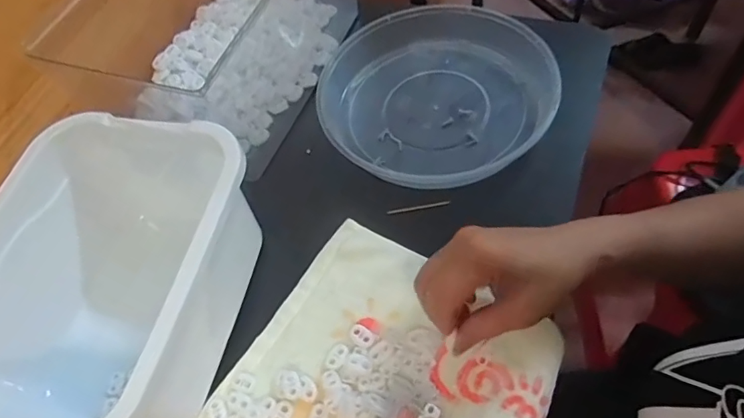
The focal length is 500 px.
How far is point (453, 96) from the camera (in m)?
0.487
